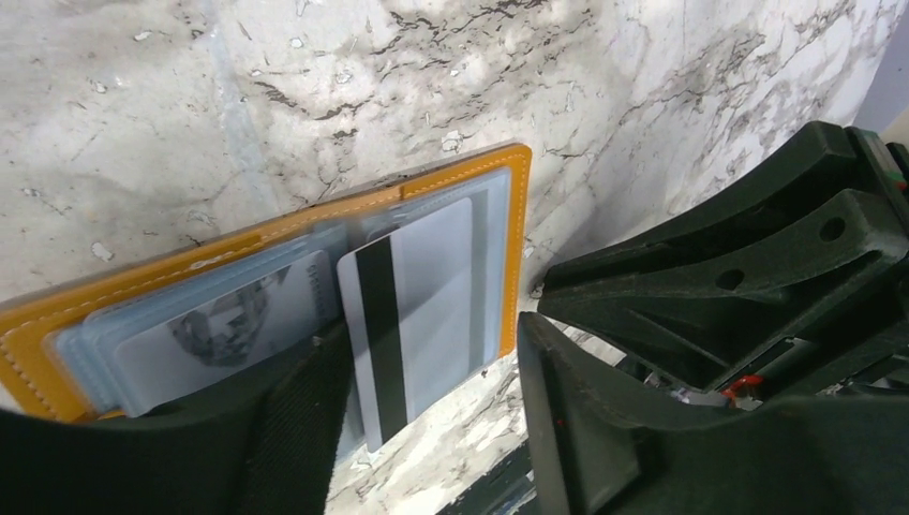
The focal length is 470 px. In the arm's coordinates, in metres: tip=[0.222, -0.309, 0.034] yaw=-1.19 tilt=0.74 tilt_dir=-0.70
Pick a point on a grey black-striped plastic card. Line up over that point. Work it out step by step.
Grey black-striped plastic card: at (413, 302)
Going straight down, the gripper lands at: (412, 302)
Offset right in the picture: about 0.000 m
Offset up in the picture: about 0.000 m
Picture right, in the arm's axes = (cos(yaw), sin(yaw)) = (cos(-1.19), sin(-1.19)) = (0.372, -0.928)
Picture up, in the arm's axes = (-sin(yaw), cos(yaw)) = (0.928, 0.372)
Move = offset right * picture right + offset up * picture up = 0.000 * (0.372, -0.928) + 0.000 * (0.928, 0.372) = (0.000, 0.000) m
Target = tip + move = (0.222, -0.309) + (0.000, 0.000) = (0.222, -0.309) m
Distance to move = sqrt(0.000^2 + 0.000^2) = 0.000 m
Lined up to begin with (within 0.02 m)? 0.000 < 0.02, so yes
